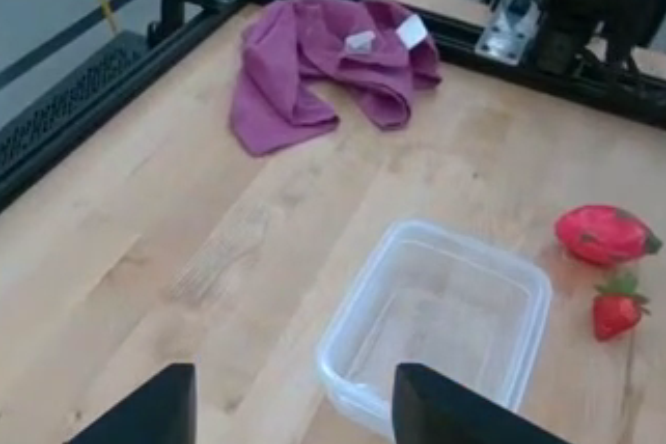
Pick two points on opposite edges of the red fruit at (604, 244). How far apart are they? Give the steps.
Real size: about 4.7 cm
Opposite edges: (598, 265), (617, 208)
Size in pixels = sqrt((617 - 598)^2 + (265 - 208)^2) = 60 px
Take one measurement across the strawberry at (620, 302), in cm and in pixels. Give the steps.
Real size: about 3.6 cm
Opposite edges: (592, 317), (638, 294)
Size in pixels = sqrt((638 - 592)^2 + (317 - 294)^2) = 51 px
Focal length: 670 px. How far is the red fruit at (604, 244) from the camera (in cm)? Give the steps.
Distance from the camera = focal length * real size / size in pixels = 670 * 4.7 / 60 = 52.5 cm
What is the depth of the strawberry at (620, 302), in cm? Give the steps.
Distance from the camera = focal length * real size / size in pixels = 670 * 3.6 / 51 = 47.3 cm
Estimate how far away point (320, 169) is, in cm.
61.3
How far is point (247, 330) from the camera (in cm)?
48.3
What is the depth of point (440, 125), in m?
0.67
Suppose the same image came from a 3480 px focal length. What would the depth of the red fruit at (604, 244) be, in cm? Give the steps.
Distance from the camera = focal length * real size / size in pixels = 3480 * 4.7 / 60 = 272.6 cm
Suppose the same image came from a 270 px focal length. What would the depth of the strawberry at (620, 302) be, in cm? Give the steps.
Distance from the camera = focal length * real size / size in pixels = 270 * 3.6 / 51 = 19.1 cm
